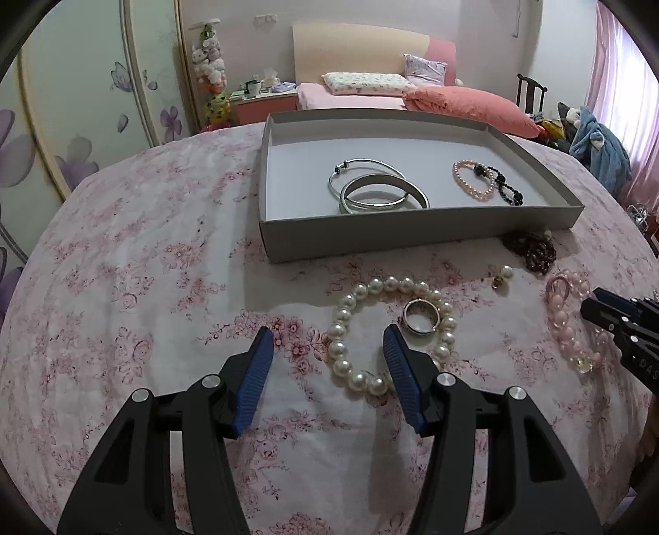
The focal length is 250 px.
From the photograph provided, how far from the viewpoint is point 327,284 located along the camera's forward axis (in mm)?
147

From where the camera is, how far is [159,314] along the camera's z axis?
0.430ft

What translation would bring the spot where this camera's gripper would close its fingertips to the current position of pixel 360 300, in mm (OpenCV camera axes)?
(18, -17, 10)

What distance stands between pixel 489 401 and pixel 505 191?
0.788ft

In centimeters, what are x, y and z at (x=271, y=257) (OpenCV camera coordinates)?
(-3.4, -0.6, 15.1)

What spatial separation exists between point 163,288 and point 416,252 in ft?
0.563

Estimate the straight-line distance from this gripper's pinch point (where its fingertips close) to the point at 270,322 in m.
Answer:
0.031

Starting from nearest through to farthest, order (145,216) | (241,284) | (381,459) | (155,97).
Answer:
(381,459)
(241,284)
(145,216)
(155,97)

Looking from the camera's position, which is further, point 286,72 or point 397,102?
point 286,72

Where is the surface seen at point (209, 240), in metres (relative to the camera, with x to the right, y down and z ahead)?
(-0.087, -0.020, 0.171)

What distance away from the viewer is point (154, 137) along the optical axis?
1.062 meters

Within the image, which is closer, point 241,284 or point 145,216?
point 241,284

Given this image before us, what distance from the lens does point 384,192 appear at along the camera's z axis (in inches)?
8.00

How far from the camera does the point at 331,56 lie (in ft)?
4.961

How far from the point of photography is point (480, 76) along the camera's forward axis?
5.607 ft

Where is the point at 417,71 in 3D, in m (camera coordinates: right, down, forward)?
(0.754, -1.656, 1.569)

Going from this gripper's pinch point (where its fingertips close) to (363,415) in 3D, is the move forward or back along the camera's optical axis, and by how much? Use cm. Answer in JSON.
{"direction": "back", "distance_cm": 3.0}

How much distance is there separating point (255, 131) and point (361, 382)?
332 mm

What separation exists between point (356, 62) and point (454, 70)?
977 mm

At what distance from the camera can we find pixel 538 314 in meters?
0.129

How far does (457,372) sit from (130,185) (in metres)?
0.380

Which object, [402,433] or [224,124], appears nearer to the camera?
[402,433]

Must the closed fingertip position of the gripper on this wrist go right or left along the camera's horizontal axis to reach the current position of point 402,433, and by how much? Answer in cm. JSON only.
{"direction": "right", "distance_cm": 3.4}

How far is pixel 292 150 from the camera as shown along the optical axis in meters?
0.254

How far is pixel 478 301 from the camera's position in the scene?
0.138 metres

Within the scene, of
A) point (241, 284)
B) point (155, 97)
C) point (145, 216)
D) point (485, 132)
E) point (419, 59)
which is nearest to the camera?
point (241, 284)

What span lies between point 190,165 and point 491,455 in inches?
13.49
